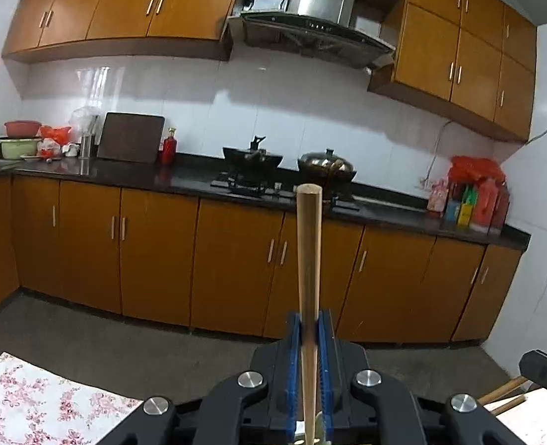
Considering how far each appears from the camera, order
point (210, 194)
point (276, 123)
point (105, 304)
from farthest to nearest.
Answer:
1. point (276, 123)
2. point (105, 304)
3. point (210, 194)

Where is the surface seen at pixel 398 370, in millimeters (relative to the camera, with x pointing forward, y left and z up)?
(1396, -652, -786)

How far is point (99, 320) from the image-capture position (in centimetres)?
139.2

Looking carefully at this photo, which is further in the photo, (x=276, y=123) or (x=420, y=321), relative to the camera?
(x=276, y=123)

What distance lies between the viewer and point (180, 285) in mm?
1380

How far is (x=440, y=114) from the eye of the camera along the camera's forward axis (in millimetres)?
1720

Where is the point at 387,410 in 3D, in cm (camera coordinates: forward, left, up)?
(6.0, -2.6, -4.5)

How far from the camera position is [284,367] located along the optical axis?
3.25 inches

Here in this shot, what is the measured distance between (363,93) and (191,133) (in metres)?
1.071

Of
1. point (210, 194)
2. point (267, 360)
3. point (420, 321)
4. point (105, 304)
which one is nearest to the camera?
point (267, 360)

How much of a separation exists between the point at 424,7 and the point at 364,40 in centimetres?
52.0

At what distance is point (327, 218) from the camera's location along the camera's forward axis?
1.340 metres

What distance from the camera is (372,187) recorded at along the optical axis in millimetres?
1872

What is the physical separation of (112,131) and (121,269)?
0.877 meters

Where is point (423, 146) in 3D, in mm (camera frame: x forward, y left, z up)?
(1826, -985, 522)

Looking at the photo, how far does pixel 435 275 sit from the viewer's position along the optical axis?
1442 millimetres

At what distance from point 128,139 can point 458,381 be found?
237.6 cm

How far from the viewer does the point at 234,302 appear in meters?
1.418

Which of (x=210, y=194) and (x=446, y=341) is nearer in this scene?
(x=210, y=194)

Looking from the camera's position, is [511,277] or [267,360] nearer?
[267,360]

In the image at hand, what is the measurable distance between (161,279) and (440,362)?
63.16 inches

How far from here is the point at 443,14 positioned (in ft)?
4.164

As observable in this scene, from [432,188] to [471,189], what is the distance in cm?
28.2
